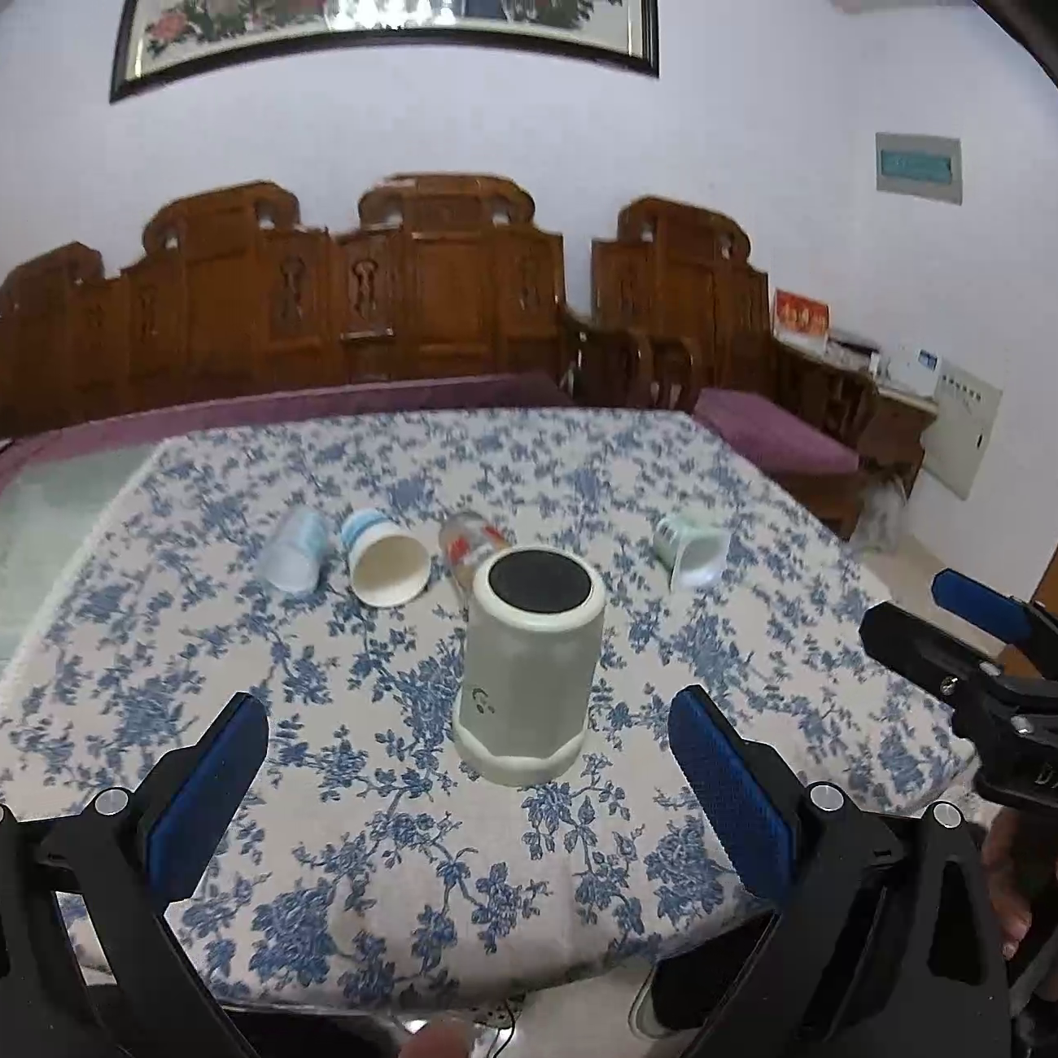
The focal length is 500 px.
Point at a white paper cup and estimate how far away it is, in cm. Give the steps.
Pixel: (386, 560)
Endpoints: (348, 565), (425, 547)
Apparent size = √((425 - 348)² + (565 - 547)²) = 79 px
Real size ≈ 6.7 cm
Distance = focal length × real size / apparent size = 500 × 6.7 / 79 = 42.4 cm
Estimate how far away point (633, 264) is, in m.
1.36
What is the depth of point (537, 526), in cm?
55.1
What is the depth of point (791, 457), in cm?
104.7
